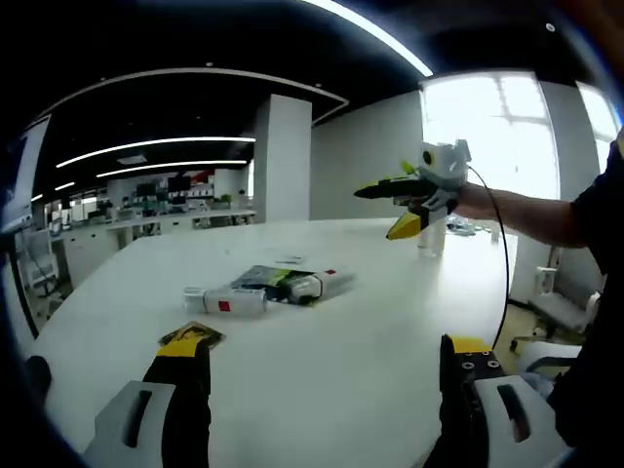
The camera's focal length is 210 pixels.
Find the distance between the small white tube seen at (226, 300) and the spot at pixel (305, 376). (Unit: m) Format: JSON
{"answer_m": 0.14}
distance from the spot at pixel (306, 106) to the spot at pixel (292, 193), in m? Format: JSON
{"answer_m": 1.50}
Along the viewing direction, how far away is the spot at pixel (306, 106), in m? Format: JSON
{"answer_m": 2.80}
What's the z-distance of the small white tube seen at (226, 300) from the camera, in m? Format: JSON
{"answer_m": 0.23}
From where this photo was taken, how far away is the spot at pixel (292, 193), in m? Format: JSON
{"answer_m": 3.01}
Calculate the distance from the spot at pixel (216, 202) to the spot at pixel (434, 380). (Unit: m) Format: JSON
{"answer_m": 4.96}
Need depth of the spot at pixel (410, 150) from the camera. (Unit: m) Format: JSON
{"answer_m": 2.31}
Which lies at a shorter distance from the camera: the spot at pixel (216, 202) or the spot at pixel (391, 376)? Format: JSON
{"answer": "spot at pixel (391, 376)"}
